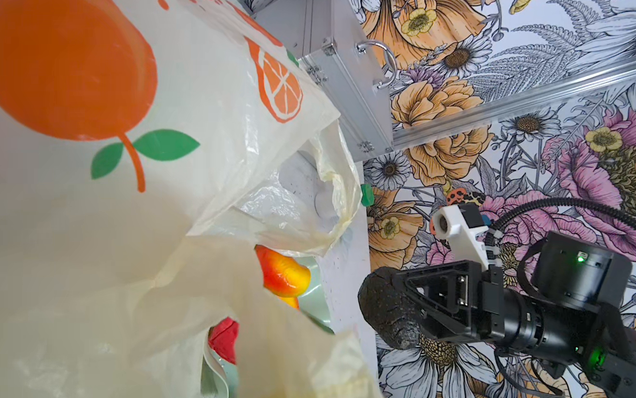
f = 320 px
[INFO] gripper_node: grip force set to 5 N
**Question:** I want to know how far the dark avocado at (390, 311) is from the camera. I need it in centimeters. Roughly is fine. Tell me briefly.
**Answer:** I'd estimate 31cm.

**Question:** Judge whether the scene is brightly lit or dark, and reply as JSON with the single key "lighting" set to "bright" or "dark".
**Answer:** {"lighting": "bright"}

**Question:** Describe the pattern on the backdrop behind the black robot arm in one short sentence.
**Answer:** It has a pattern of large orange, pink and white flowers with grey leaves.

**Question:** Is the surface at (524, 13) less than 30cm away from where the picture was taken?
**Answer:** no

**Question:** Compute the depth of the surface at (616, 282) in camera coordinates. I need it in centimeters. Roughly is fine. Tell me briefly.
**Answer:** Depth: 31cm.

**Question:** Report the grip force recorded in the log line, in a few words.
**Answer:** 5 N

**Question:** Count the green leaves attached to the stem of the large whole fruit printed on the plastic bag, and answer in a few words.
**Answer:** Two leaves

